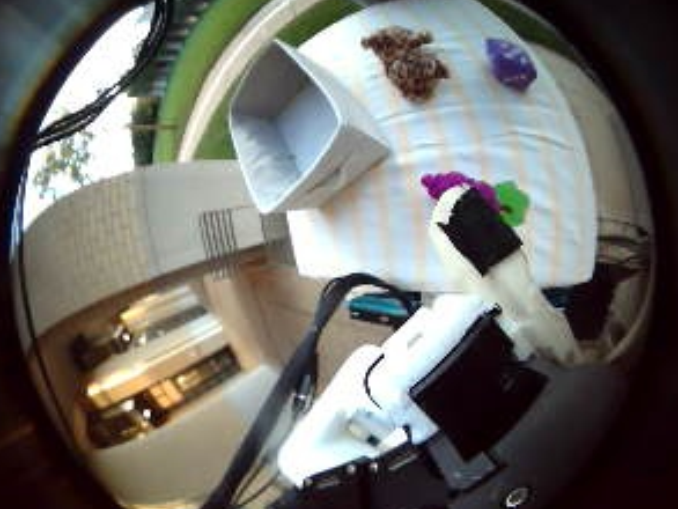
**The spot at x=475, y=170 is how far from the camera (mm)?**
222

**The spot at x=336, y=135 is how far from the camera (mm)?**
185

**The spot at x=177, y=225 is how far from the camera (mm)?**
930

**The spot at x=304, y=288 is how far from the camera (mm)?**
1831

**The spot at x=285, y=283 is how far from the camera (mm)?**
2026

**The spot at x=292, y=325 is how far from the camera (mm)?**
2205

